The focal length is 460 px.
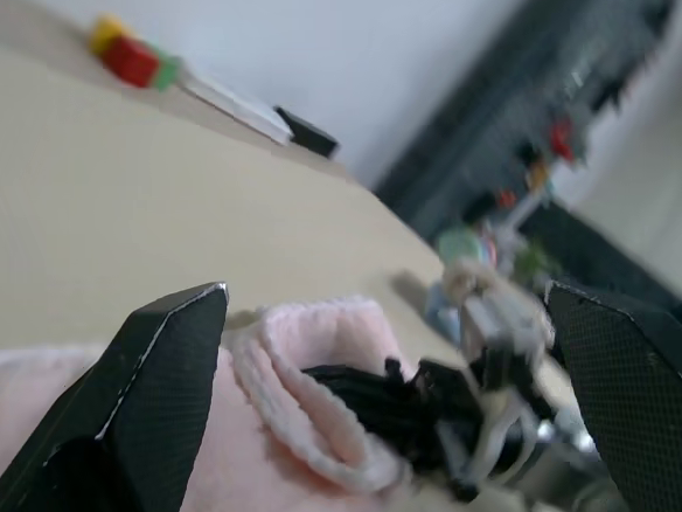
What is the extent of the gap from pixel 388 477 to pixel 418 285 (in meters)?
0.42

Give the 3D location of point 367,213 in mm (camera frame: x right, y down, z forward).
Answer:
(45, -74, 793)

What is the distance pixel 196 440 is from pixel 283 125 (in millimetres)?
757

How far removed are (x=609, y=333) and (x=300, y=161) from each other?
0.74 metres

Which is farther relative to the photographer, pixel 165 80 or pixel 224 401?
pixel 165 80

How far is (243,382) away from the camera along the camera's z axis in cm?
22.3

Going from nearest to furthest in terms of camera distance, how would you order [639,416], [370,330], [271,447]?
[639,416] < [271,447] < [370,330]

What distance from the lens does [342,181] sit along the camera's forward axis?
0.87 m

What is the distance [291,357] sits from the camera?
0.833 feet

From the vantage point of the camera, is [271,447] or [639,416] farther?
[271,447]

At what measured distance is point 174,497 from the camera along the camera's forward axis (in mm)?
72

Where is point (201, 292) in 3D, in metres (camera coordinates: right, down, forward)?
(-0.027, 0.007, 0.091)

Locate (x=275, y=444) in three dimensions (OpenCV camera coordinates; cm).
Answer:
(-3.1, 8.8, 21.3)

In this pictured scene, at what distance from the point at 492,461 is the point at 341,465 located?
0.08 m

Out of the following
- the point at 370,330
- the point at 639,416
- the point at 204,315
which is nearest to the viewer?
the point at 639,416

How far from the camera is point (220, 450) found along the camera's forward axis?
19.1 centimetres

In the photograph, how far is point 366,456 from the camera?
0.22 meters

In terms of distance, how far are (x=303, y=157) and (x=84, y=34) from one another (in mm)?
376

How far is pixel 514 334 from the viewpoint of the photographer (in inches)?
9.28

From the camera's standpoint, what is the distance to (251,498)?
0.18 metres

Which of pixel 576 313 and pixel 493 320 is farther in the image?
pixel 493 320

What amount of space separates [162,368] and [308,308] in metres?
0.21

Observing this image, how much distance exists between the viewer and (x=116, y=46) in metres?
0.52
